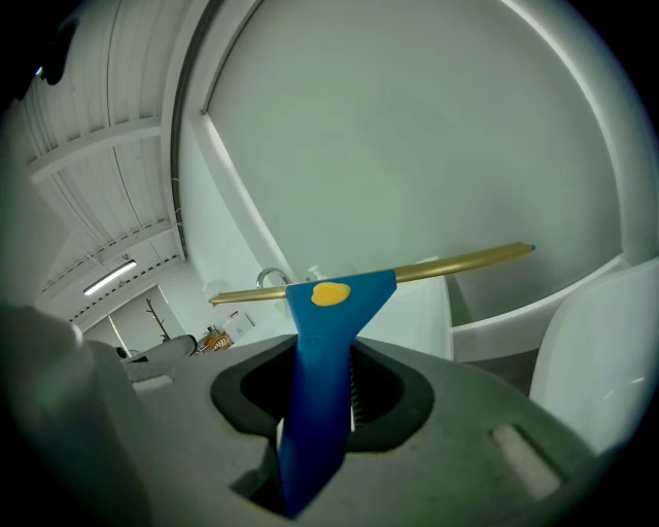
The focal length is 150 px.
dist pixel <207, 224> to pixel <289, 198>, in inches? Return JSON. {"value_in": 38.5}
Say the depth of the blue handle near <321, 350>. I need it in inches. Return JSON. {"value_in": 3.5}
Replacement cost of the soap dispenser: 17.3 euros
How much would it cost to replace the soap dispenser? 17.3 euros
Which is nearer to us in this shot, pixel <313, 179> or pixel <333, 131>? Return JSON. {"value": "pixel <333, 131>"}
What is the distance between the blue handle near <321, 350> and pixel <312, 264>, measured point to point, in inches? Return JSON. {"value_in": 27.7}
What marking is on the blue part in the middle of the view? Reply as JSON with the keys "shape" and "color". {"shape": "oval", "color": "yellow"}
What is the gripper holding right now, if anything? It is holding a squeegee with a blue handle and a gold-coloured bar.
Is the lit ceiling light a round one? No, it's a long strip.
